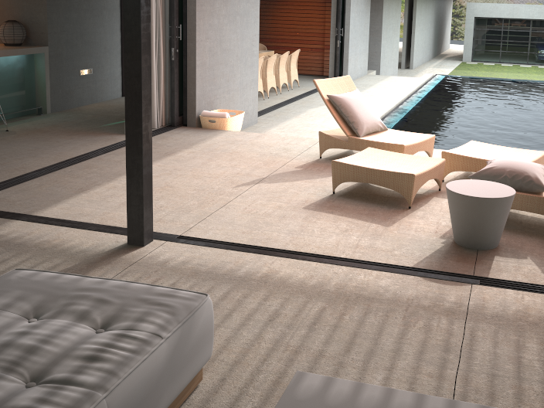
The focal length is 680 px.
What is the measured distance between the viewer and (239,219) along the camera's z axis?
5.20 m

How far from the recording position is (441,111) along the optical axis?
12334 millimetres

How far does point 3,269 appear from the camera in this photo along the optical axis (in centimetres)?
421

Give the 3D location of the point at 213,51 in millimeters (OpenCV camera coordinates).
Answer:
(-772, -2008, 8908)

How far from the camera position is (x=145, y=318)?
270cm

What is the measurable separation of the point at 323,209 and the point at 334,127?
5277 mm

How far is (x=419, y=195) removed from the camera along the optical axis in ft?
19.4

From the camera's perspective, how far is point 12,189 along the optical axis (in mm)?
5887

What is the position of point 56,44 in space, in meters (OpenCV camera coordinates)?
(-2.92, -2.17, 9.29)

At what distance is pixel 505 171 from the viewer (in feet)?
16.7

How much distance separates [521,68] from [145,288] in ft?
94.9

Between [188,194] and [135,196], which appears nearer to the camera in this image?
[135,196]

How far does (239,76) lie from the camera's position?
9.83 m

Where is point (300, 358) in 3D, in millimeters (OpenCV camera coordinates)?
(136, 705, 3232)

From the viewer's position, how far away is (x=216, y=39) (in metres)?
8.95

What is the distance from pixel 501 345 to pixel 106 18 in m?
8.54

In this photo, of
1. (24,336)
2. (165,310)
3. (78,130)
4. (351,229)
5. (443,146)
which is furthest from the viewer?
(443,146)

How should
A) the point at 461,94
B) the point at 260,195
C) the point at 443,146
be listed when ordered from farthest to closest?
the point at 461,94 > the point at 443,146 > the point at 260,195

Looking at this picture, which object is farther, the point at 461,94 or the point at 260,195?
the point at 461,94

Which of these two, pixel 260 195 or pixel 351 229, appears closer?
pixel 351 229

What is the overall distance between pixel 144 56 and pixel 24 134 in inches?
169

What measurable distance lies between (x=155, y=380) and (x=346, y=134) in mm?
4718

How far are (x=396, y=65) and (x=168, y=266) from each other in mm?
19792
